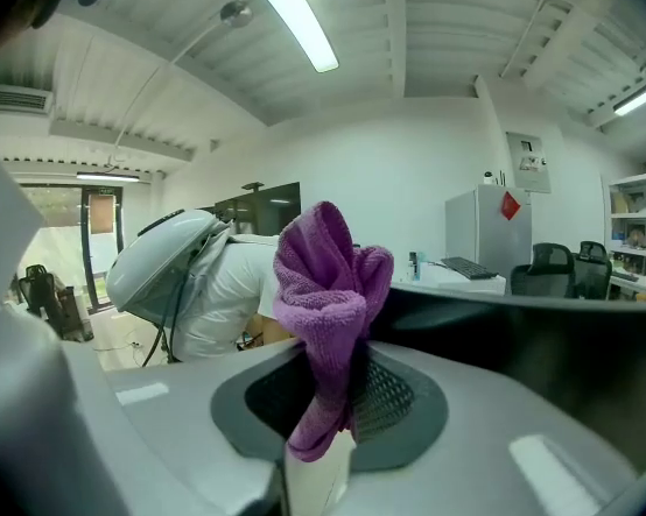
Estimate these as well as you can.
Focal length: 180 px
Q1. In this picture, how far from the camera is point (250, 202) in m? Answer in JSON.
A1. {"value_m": 1.75}

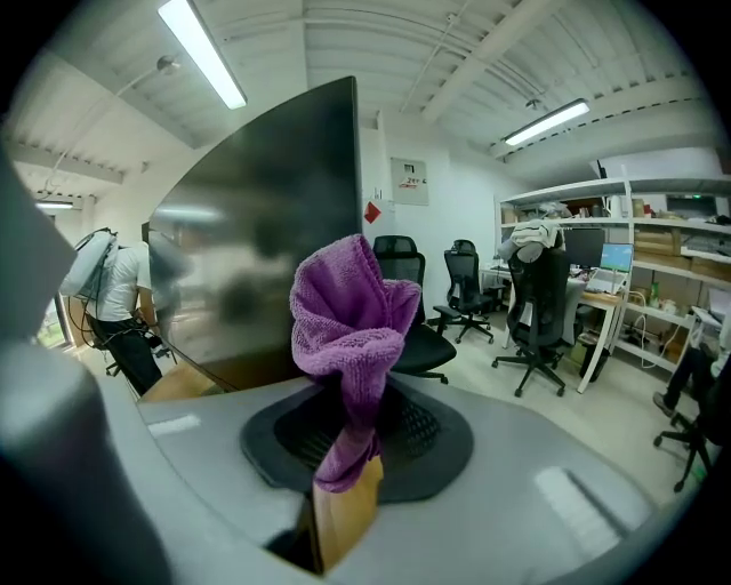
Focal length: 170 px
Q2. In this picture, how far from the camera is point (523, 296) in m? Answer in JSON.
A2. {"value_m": 0.95}

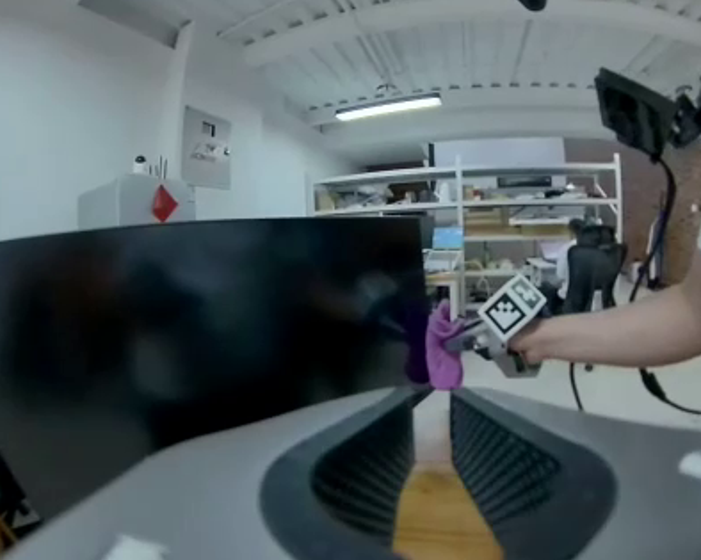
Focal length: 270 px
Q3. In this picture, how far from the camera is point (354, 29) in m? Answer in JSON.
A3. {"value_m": 1.50}

